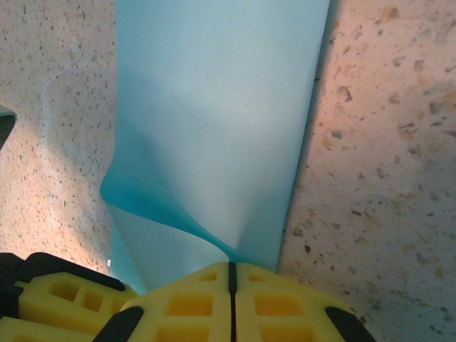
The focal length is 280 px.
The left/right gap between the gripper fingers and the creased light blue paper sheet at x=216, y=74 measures 0.6cm left.
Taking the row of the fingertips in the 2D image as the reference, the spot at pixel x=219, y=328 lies below it.
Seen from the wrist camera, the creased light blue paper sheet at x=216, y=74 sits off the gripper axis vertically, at 6.0cm up.
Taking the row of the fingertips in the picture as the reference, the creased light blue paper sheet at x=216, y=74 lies above it.
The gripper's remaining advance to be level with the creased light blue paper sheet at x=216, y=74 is 3.3cm.
